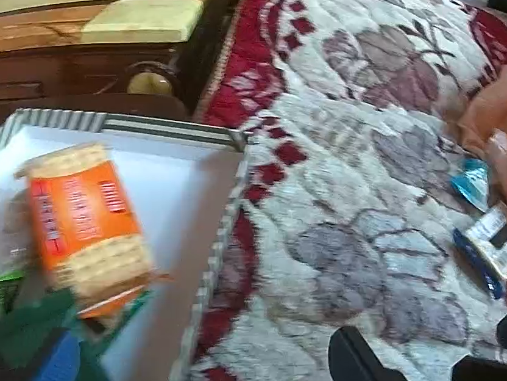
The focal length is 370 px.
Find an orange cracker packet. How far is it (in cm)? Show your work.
Pixel: (94, 251)
Edges: (38, 247), (134, 215)
Apparent span = sqrt((134 - 38)**2 + (247 - 215)**2) = 101 px
Physical span ~ 5.7 cm
Distance = focal length * physical span / apparent span = 370 * 5.7 / 101 = 20.9 cm
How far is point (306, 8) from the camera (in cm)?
43.9
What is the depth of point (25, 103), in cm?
39.7
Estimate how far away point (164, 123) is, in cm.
28.9
